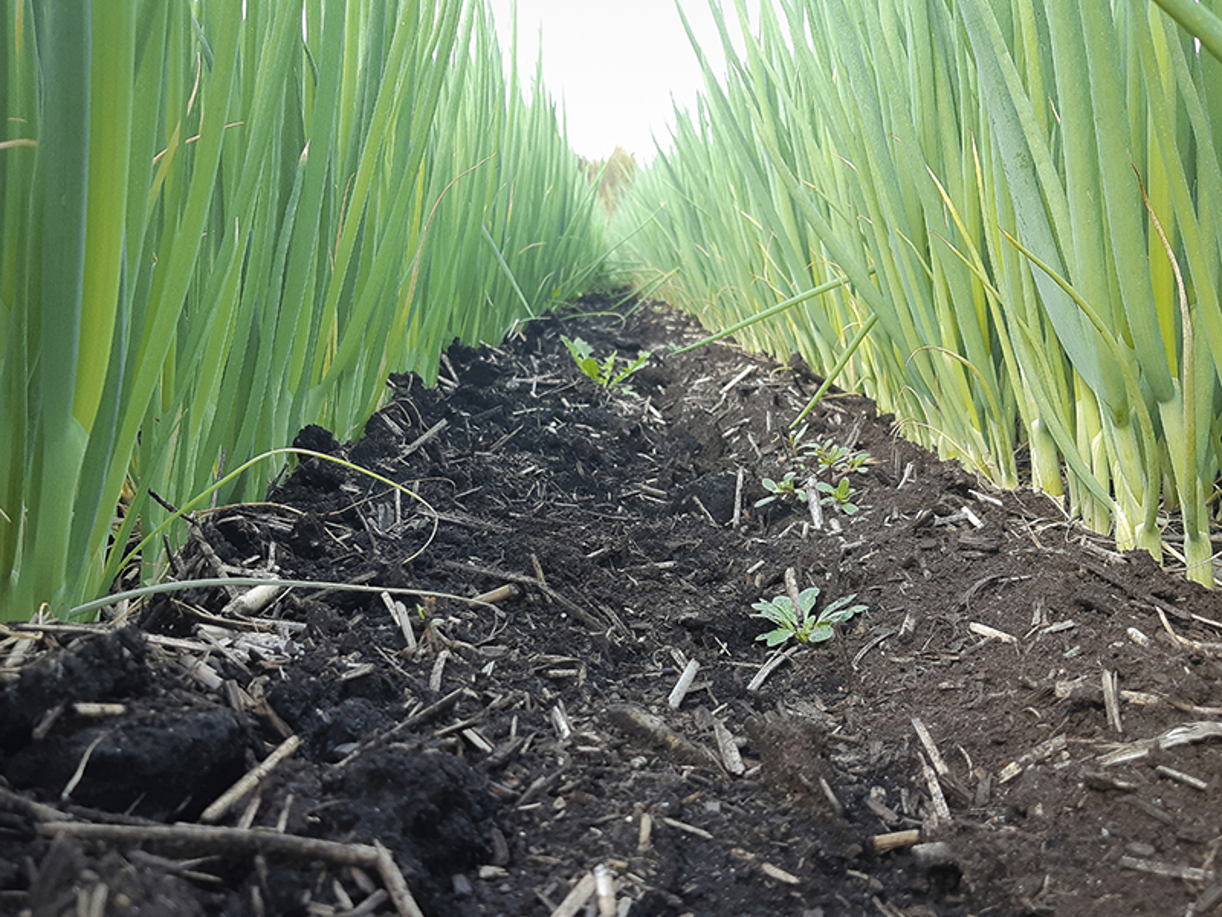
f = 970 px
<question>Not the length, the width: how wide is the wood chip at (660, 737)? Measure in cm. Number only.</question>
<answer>1</answer>
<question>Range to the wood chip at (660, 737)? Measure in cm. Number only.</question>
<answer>39</answer>
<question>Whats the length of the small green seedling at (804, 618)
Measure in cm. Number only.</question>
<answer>6</answer>
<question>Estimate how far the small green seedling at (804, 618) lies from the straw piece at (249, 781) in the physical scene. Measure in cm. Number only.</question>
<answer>29</answer>
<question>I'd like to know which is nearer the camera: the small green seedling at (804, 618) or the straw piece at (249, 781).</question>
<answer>straw piece</answer>
